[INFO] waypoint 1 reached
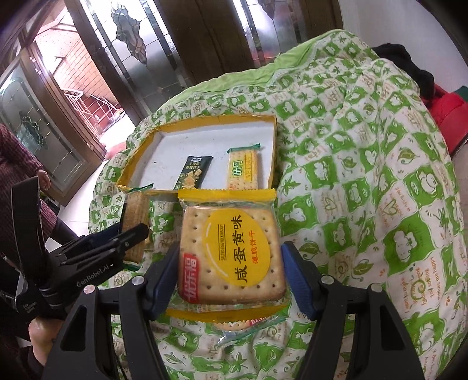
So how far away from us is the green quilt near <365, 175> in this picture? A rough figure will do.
The green quilt near <365, 175> is at a depth of 192 mm.
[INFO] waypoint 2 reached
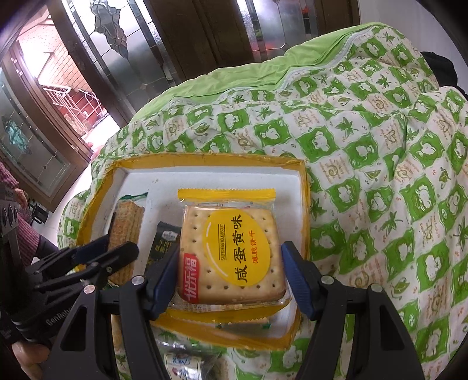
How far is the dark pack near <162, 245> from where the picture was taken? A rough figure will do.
Relative to the camera, the dark pack near <162, 245> sits at a depth of 197 mm.
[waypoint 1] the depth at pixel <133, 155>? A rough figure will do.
Relative to the camera, pixel <133, 155> sits at a depth of 351 mm.
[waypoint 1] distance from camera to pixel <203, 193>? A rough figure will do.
From the lens, pixel <203, 193> is about 141 mm away.
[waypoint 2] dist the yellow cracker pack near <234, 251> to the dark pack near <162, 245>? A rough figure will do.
Measured in 3D, the distance from the yellow cracker pack near <234, 251> to the dark pack near <162, 245> is 127 mm.
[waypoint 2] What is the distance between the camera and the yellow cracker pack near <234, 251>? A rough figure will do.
The yellow cracker pack near <234, 251> is at a depth of 105 mm.
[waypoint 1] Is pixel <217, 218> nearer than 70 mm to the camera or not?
No
